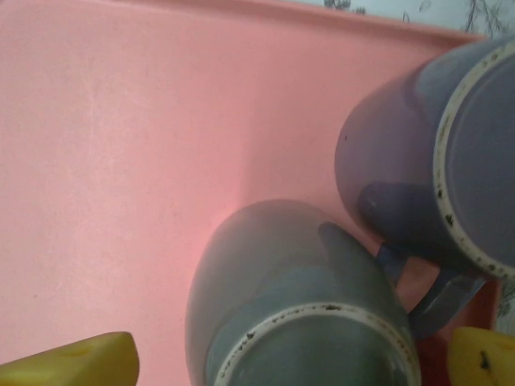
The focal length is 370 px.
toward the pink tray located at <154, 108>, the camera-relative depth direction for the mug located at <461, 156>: farther
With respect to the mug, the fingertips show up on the left side of the frame.
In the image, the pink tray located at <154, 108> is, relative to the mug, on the left.
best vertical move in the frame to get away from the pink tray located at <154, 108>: down
